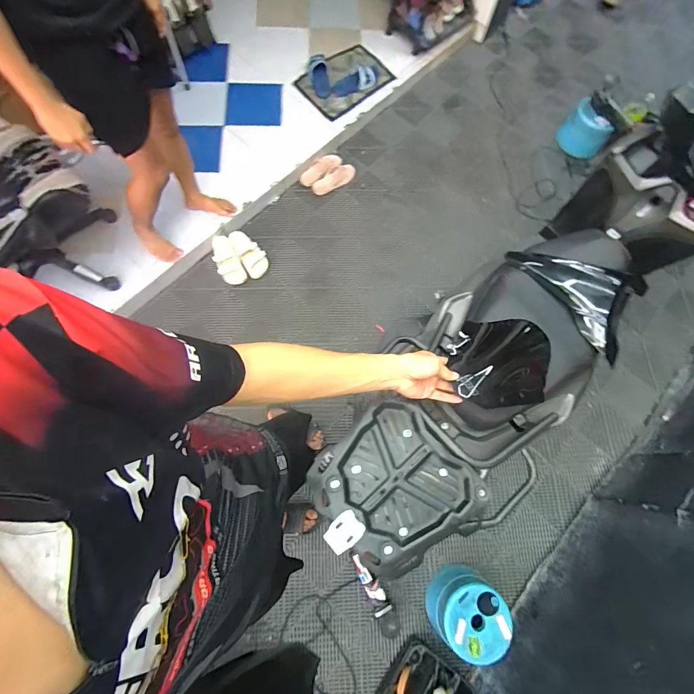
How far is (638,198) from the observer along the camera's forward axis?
1.15 meters

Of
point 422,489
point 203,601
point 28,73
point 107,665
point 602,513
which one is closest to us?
point 107,665

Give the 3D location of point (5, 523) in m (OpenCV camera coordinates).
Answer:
(-0.169, 0.087, 0.179)

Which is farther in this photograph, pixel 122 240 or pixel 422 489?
pixel 122 240

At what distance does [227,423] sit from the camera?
0.62m

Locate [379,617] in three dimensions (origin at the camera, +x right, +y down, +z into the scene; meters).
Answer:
(0.120, 0.979, 1.315)

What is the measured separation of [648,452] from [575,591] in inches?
25.53

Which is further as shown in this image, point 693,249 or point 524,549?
point 524,549

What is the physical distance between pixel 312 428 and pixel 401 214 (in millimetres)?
1117

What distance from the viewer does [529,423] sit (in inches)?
30.96

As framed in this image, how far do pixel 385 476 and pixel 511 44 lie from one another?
265.5 centimetres

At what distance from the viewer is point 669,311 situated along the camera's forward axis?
1749mm

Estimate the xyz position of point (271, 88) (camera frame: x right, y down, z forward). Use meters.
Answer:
(-0.411, -1.400, 1.966)

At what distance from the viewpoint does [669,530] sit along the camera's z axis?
1080 mm

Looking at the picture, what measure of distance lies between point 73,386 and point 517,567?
5.445 feet

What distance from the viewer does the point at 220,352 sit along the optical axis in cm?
40.5

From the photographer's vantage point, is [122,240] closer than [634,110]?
Yes

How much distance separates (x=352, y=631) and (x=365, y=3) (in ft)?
10.42

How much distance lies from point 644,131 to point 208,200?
168.2cm

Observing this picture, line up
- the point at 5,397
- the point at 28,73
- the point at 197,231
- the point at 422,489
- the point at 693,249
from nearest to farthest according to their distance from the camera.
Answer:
the point at 5,397 < the point at 422,489 < the point at 28,73 < the point at 693,249 < the point at 197,231

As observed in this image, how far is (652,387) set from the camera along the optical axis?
5.344ft

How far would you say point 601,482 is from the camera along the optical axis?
1.49 meters

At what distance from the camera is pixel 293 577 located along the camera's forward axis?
1.36 m
